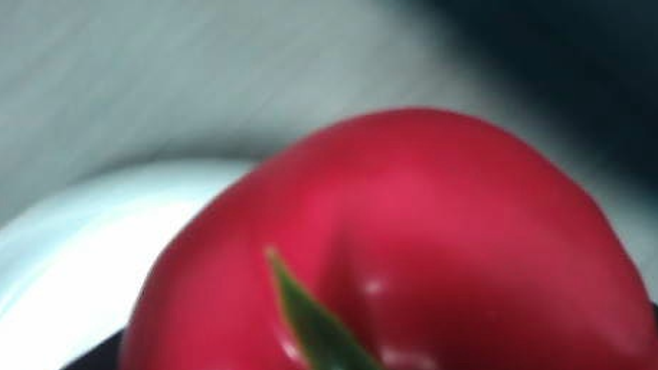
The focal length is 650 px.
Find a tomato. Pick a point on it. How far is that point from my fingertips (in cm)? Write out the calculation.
Where the fingertips would meet: at (405, 292), depth ≈ 12.3 cm
Tomato: at (470, 268), depth ≈ 7.1 cm
Ahead = object depth - fingertip depth = 7.1 - 12.3 = -5.2 cm
Right of the fingertips ≈ 0.7 cm
Down from the fingertips ≈ -1.5 cm
Straight-line distance = sqrt(ahead^2 + right^2 + down^2) = sqrt((-5.2)^2 + 0.7^2 + (-1.5)^2) = 5.5 cm
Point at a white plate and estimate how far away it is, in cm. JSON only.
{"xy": [51, 285], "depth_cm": 18.5}
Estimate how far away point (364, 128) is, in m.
0.09
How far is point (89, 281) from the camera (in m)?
0.19
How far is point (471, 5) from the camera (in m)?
0.18
